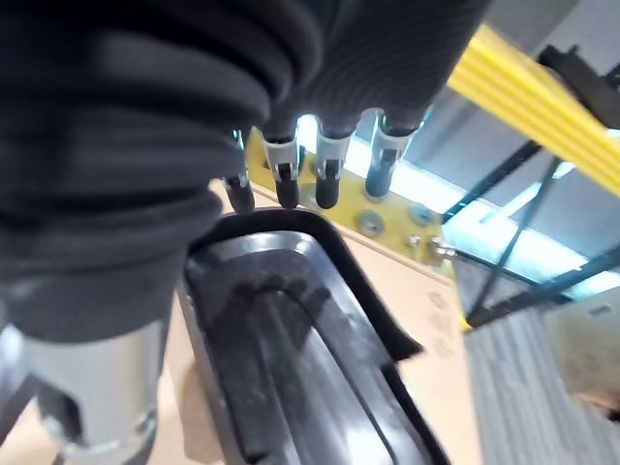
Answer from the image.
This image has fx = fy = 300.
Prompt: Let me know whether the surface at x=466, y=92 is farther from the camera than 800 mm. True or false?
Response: False.

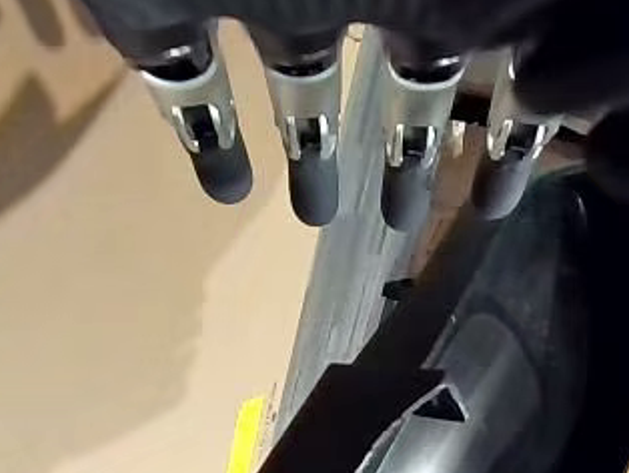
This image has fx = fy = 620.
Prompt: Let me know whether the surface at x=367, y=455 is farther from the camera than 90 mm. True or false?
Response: True.

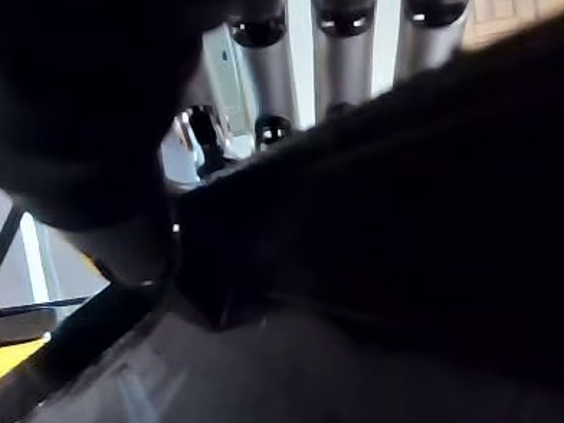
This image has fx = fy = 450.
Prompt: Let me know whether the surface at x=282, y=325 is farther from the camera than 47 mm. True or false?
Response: True.

